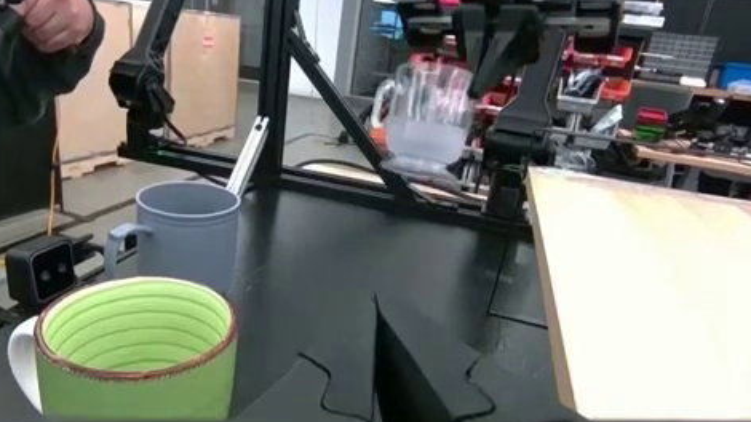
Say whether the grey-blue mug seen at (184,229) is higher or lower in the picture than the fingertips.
In the picture, the grey-blue mug seen at (184,229) appears higher than the fingertips.
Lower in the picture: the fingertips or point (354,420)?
In the picture, point (354,420) appears lower than the fingertips.
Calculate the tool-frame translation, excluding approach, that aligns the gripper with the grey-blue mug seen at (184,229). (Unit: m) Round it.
Move the gripper 0.12 m to the left and 0.10 m down.
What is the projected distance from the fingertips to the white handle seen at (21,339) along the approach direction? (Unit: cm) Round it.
The white handle seen at (21,339): 13 cm.
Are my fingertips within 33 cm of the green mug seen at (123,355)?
Yes.
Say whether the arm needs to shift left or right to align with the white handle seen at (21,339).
The white handle seen at (21,339)? left.
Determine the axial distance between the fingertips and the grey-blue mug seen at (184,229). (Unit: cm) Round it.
Approximately 30 cm.
